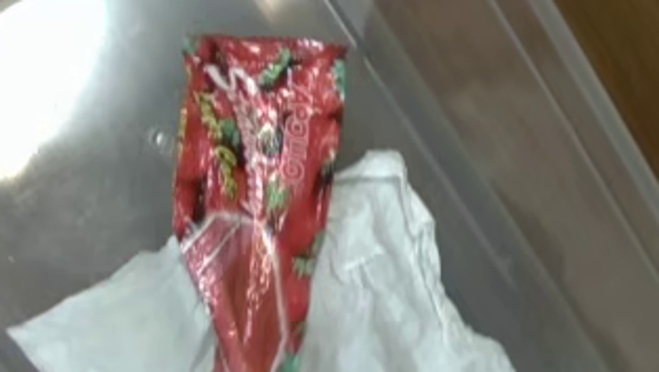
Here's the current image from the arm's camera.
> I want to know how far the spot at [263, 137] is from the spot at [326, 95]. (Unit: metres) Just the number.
0.029
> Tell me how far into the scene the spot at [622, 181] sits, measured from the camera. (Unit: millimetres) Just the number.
192
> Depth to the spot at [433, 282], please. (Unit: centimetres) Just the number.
25.9
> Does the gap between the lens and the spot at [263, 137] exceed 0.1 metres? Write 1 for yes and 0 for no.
1
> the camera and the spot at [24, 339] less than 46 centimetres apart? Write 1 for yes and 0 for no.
1
